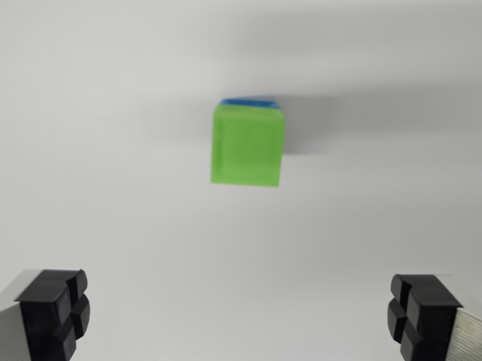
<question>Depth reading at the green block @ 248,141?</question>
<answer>28.7 cm</answer>
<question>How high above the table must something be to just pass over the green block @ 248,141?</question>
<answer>10.7 cm</answer>
